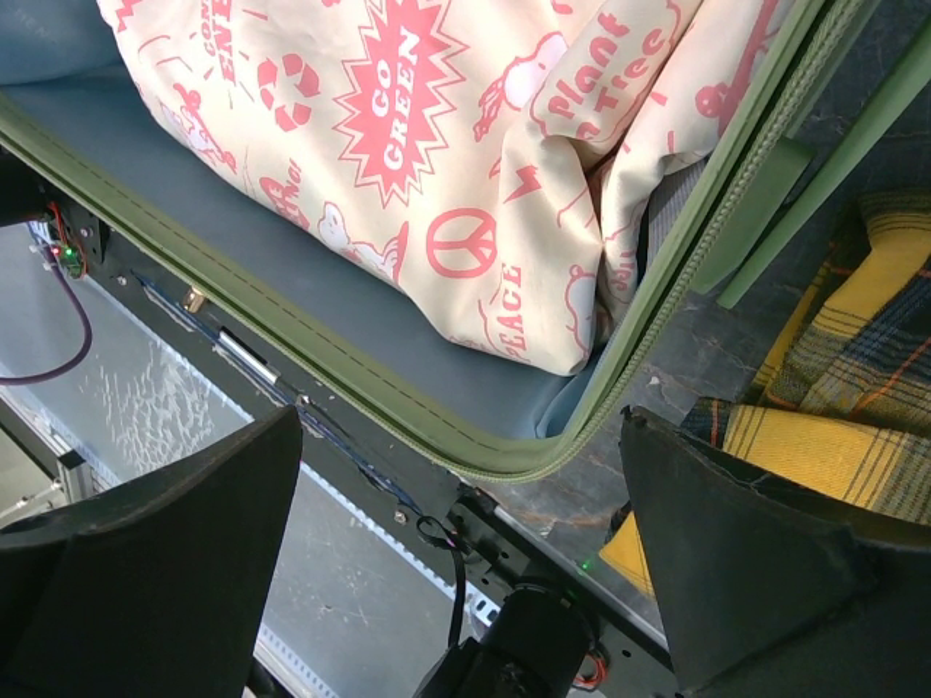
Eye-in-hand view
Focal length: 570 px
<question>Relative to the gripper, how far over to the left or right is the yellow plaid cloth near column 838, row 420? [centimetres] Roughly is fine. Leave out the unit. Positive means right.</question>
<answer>14</answer>
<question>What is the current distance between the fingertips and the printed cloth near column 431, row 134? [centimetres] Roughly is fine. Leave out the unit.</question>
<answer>11</answer>
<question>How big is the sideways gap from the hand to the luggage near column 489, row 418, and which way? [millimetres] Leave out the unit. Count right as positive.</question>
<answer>12</answer>
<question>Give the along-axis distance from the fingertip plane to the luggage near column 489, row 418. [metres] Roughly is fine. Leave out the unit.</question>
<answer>0.04</answer>
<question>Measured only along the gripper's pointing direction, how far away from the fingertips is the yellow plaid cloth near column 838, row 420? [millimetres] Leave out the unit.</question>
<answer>33</answer>
